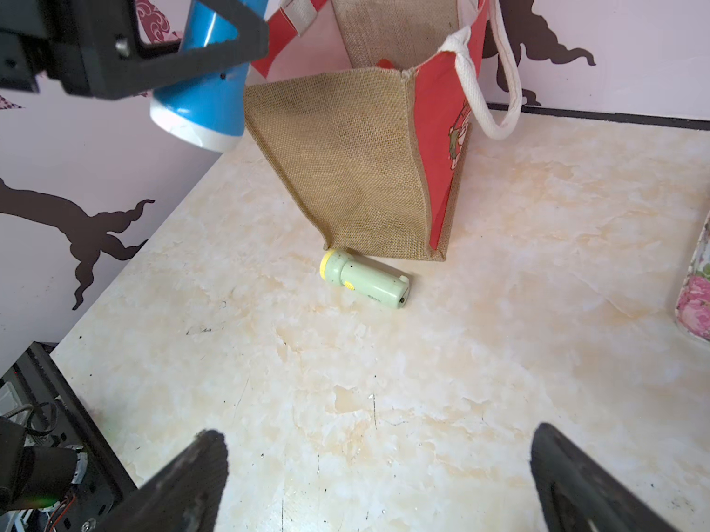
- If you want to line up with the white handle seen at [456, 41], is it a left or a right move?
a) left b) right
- b) right
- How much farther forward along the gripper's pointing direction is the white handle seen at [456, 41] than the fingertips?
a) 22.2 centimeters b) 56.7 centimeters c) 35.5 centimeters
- a) 22.2 centimeters
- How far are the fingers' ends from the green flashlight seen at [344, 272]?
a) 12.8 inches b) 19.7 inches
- a) 12.8 inches
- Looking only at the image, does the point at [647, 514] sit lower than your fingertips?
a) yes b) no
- a) yes
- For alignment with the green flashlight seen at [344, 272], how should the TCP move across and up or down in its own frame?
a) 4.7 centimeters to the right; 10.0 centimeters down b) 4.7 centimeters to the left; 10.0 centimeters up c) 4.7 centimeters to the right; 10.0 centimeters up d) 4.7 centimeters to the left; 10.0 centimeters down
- d) 4.7 centimeters to the left; 10.0 centimeters down
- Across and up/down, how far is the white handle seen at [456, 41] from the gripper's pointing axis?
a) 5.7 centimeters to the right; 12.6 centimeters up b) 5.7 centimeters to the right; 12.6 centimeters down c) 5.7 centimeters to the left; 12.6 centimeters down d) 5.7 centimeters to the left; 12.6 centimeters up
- a) 5.7 centimeters to the right; 12.6 centimeters up
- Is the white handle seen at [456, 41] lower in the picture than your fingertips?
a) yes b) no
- b) no
